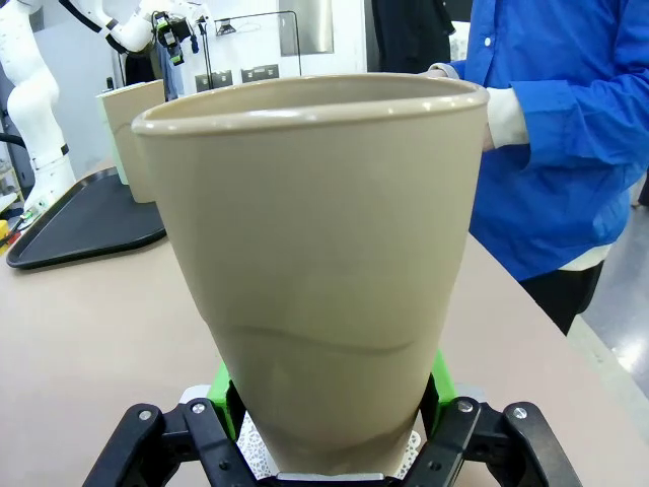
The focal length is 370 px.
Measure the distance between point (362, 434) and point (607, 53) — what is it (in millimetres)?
521

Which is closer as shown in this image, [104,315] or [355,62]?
[104,315]

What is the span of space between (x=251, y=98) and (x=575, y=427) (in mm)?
216

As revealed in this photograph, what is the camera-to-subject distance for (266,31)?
348.7cm

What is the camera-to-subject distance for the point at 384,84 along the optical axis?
10.1 cm

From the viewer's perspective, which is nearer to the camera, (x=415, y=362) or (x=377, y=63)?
(x=415, y=362)

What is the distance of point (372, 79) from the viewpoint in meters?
0.103

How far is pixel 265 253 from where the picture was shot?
0.061 metres

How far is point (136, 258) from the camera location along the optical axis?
1.119 ft

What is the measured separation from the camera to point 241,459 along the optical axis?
0.251ft

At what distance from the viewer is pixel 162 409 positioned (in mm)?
187

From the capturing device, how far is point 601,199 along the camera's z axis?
1.288ft

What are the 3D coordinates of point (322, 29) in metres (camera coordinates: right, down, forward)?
(-0.089, -2.523, 3.636)

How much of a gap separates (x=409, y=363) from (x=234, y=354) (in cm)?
4.3

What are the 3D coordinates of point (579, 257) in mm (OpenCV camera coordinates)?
(365, 6, 455)

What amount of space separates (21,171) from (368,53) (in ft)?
15.059

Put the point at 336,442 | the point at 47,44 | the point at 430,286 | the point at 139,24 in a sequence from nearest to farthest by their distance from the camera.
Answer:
the point at 430,286 → the point at 336,442 → the point at 139,24 → the point at 47,44
